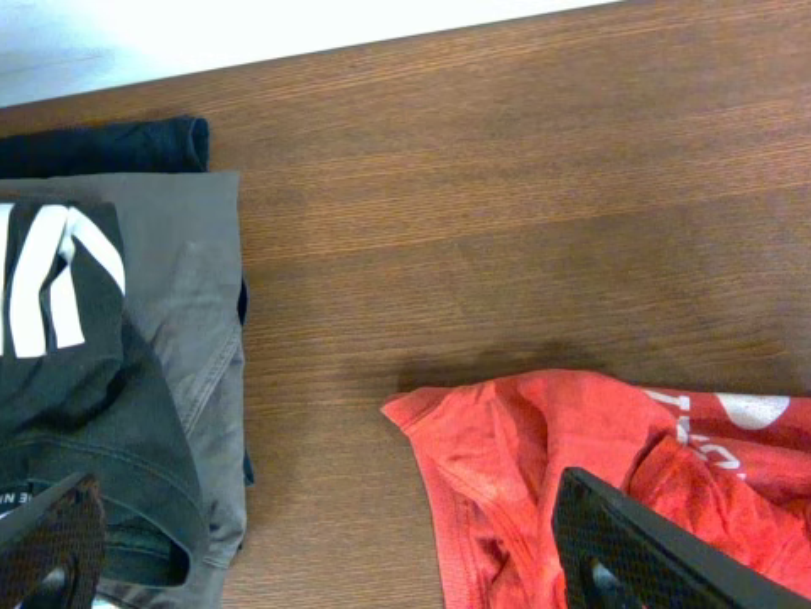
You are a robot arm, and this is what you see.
Q: gripper pushed 0.49m where it points... still short of the grey garment near (174, 208)?
A: No.
Q: Determine the left-right offset of the fabric near (745, 464) from the fingertips. In m, please. Just the number. Use signs: + is right.
A: 0.244
Q: Along the tool's pointing axis, how far past the tip is the fabric near (745, 464)? In m, please. Just the number.
A: 0.177
